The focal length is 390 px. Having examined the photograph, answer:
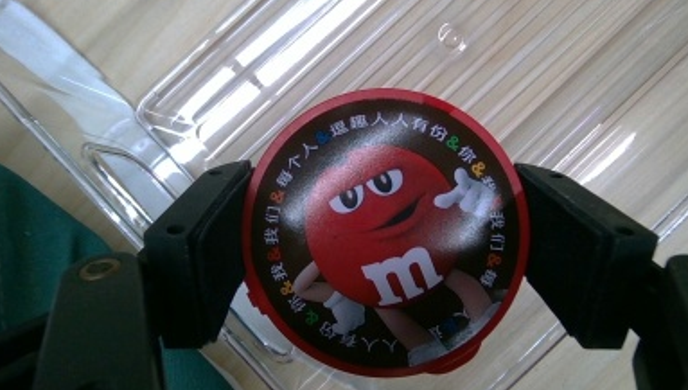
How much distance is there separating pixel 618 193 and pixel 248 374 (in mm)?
186

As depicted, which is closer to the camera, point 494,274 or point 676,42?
point 494,274

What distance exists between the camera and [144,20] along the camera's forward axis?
179 millimetres

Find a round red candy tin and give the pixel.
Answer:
(383,230)

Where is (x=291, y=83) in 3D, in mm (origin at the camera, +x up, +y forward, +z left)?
(50, 177, 23)

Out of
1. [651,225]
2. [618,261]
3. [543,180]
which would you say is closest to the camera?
[618,261]

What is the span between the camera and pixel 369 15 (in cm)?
17.6

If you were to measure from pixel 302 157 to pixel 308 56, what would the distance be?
0.112m

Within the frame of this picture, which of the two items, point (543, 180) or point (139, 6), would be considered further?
point (139, 6)

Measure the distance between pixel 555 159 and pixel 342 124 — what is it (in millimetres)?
135

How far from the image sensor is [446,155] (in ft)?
0.254

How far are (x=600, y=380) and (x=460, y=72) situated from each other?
15.2cm

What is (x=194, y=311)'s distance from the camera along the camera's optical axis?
0.070 meters

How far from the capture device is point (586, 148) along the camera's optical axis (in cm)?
17.3

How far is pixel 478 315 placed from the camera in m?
0.075

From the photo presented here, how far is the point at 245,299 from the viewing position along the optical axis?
174mm

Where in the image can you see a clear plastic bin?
(550, 72)

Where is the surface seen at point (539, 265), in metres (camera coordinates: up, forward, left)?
(-0.015, 0.085, -0.043)

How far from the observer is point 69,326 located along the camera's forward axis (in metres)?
0.055
